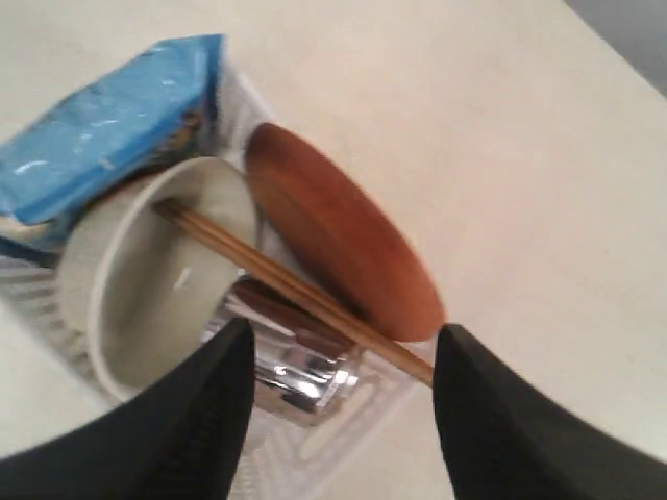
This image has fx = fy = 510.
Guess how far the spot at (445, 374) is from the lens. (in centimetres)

About 10.8 centimetres.

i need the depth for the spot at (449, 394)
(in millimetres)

It's about 106 millimetres away.

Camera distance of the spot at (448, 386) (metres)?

Somewhere near 0.107 metres.

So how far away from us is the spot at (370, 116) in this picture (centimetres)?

Close to 36.9 centimetres.

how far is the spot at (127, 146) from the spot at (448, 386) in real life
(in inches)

It's about 6.9 inches.

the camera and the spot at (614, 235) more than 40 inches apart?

No.

